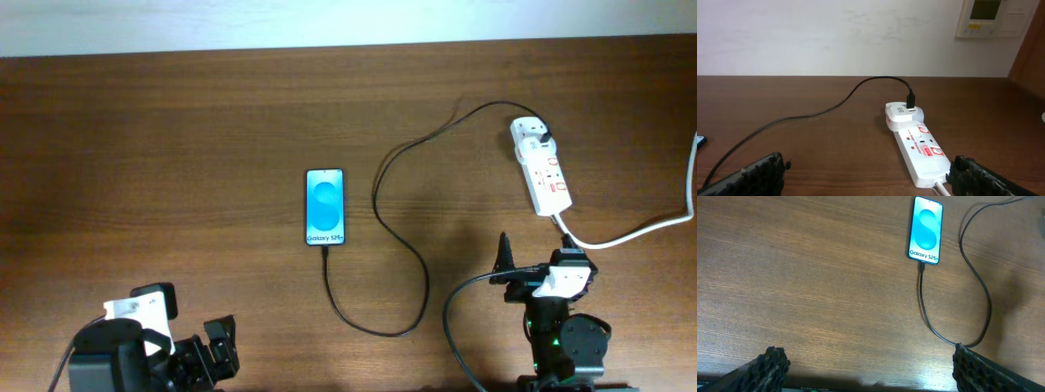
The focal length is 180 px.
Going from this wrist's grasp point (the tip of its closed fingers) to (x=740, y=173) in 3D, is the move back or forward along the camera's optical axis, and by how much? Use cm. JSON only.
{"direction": "back", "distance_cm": 2.7}

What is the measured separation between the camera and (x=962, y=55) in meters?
0.610

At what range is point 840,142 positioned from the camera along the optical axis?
0.342 meters

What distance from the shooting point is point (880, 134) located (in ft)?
1.199

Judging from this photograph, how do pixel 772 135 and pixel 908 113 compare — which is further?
pixel 772 135

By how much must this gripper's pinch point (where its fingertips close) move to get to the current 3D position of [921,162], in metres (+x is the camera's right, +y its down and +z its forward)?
(0.081, 0.066, 0.181)

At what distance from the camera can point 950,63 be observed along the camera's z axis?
62.2cm

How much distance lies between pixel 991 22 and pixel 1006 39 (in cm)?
9.4

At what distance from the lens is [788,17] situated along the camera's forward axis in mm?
520

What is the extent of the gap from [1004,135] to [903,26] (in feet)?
1.304

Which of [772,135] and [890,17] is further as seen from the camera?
[890,17]

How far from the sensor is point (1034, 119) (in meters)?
0.429

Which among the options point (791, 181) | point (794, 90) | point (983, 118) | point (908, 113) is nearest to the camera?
point (791, 181)

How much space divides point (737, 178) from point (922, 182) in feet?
0.818

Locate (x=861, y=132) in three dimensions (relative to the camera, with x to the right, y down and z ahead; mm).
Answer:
(-16, 72, 371)

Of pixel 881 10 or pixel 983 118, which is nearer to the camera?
pixel 983 118

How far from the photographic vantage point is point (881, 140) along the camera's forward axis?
351 millimetres

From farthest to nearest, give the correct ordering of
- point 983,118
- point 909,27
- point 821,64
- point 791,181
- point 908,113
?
point 821,64
point 909,27
point 983,118
point 908,113
point 791,181

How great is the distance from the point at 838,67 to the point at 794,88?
0.528 ft

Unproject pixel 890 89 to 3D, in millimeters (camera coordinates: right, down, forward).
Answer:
(64, -24, 542)

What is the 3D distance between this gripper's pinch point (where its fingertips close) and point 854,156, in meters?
0.230

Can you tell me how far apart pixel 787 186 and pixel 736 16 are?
0.518 metres

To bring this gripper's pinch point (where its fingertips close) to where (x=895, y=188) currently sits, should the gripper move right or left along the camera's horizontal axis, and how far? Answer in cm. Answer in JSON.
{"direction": "right", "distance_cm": 4.0}

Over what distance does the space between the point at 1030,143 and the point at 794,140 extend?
0.471 metres

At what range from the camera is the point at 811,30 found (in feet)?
1.779

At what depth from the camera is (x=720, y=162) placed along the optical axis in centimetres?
29.3

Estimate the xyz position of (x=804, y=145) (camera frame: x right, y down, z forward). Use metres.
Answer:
(-0.124, 0.090, 0.334)
